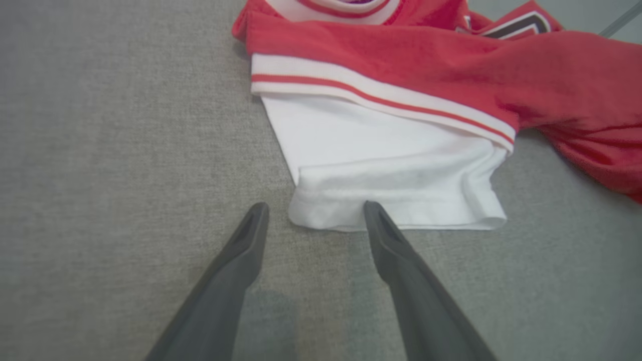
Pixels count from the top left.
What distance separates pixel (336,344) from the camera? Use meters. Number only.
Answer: 0.100
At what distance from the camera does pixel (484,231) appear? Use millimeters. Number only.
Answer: 140
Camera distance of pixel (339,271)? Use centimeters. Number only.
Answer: 10.8
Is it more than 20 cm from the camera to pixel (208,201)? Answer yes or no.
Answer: no
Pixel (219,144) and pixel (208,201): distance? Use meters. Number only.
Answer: 0.027
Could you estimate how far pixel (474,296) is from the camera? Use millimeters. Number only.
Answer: 125
